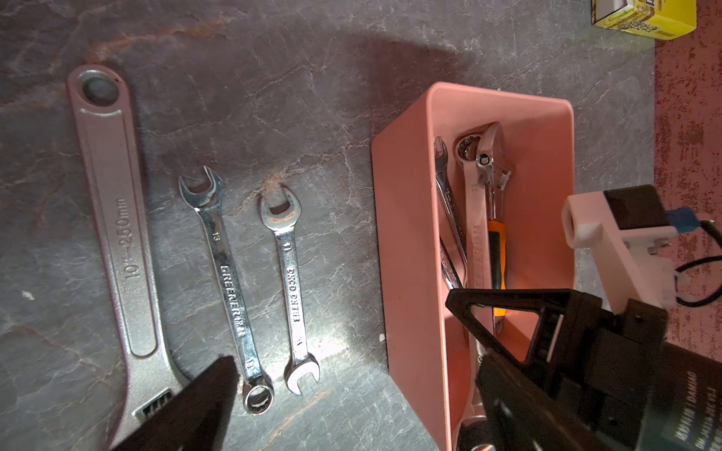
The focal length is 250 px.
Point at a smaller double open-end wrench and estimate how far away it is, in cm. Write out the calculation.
Pixel: (204, 201)
Edges: (203, 191), (267, 408)
Span in the image = sqrt((267 - 203)^2 + (408 - 191)^2) = 226 px
Real span ≈ 15.4 cm
Distance = focal length * real span / span in the image = 250 * 15.4 / 226 = 17.0 cm
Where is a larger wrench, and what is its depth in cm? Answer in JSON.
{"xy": [99, 94], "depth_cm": 14.5}
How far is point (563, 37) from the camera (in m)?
0.347
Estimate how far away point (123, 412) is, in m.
0.148
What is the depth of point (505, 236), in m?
0.255
